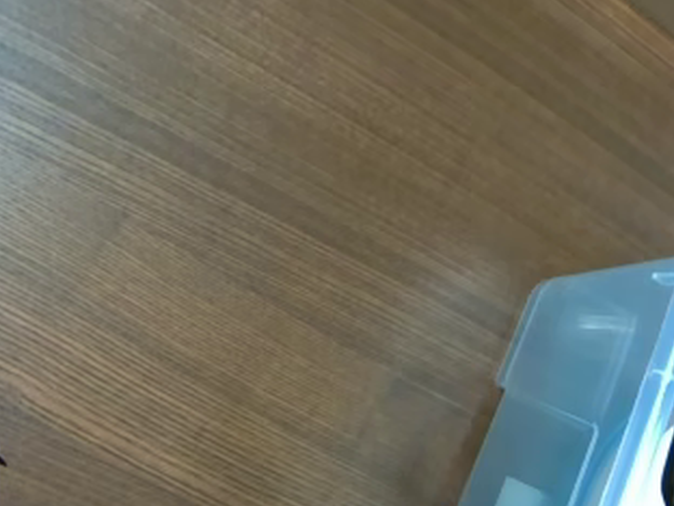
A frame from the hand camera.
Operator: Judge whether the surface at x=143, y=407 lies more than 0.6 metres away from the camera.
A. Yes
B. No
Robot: B. No
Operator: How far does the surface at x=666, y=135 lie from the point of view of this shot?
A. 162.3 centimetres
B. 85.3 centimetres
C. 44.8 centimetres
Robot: C. 44.8 centimetres
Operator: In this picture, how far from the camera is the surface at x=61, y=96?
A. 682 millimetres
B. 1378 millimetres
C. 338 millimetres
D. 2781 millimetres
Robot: C. 338 millimetres
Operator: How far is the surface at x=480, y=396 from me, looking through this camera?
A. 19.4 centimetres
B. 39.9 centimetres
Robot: B. 39.9 centimetres
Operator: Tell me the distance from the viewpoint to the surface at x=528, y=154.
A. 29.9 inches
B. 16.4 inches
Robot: B. 16.4 inches
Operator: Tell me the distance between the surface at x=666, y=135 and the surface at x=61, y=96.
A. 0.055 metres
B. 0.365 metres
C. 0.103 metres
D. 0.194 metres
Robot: B. 0.365 metres
